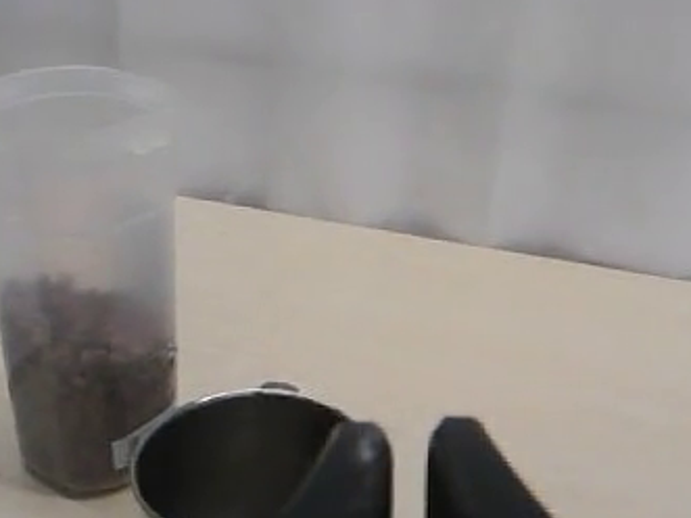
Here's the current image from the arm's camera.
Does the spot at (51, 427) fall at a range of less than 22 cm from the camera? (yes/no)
No
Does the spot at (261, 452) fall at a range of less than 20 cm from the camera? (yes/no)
No
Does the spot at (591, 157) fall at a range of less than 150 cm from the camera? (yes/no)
Yes
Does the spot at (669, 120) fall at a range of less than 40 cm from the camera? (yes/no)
No
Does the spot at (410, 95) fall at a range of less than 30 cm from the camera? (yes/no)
No
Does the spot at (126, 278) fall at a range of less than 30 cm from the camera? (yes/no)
No
